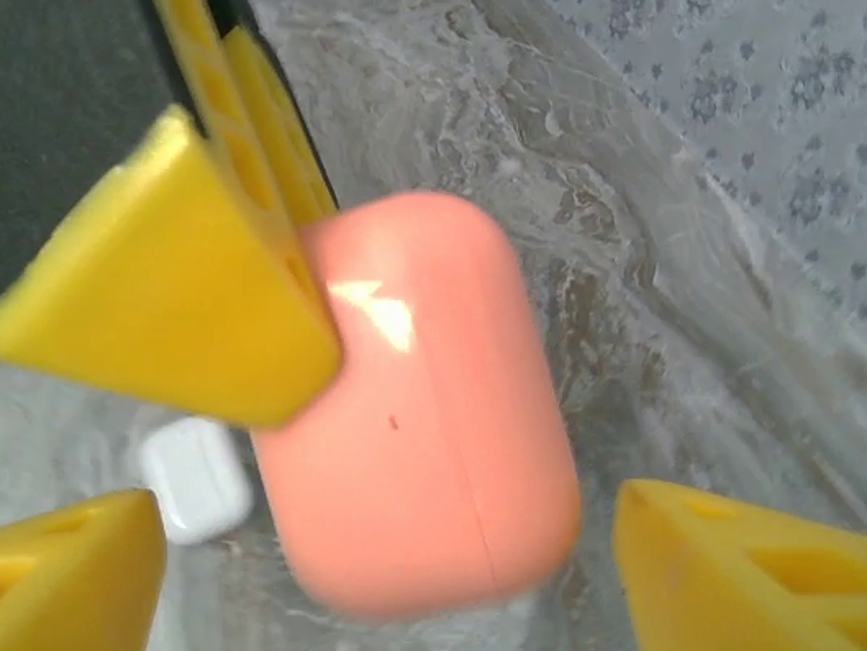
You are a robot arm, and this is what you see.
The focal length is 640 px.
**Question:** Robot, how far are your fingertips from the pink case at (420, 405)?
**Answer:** Approximately 2.1 cm.

